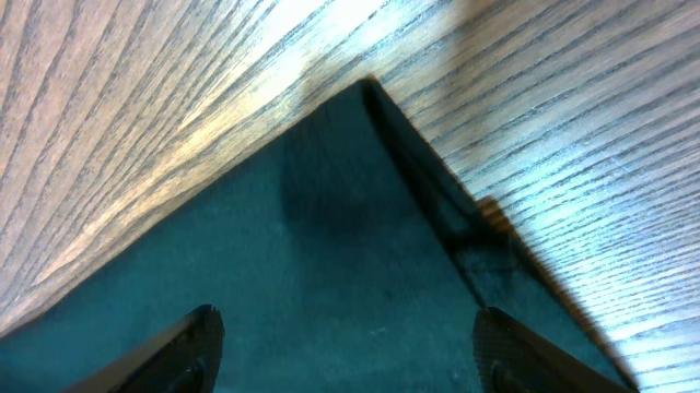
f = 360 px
Prompt: Given the gripper's current pointing direction, how far ahead of the fingertips is the cloth near <329, 251>?
Response: 2 inches

